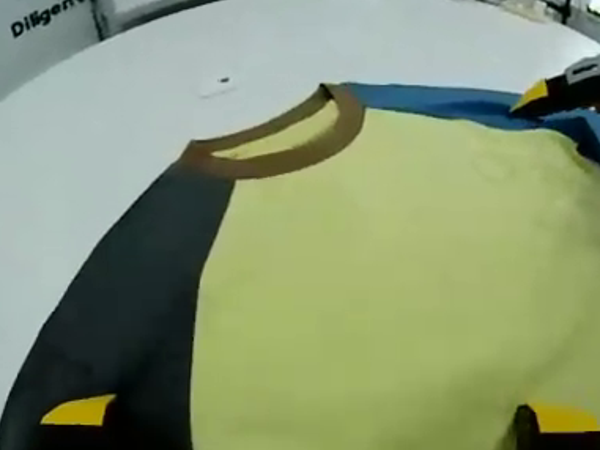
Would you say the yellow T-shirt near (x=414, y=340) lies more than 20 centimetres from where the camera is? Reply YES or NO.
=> NO
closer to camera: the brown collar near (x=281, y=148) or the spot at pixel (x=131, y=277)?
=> the spot at pixel (x=131, y=277)
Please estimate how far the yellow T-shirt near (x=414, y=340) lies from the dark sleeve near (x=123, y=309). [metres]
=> approx. 0.127 metres
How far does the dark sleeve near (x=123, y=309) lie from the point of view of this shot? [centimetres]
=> approx. 13.4 centimetres
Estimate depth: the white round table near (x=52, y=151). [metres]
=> approx. 0.254 metres
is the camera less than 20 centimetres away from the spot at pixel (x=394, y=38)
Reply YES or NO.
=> NO
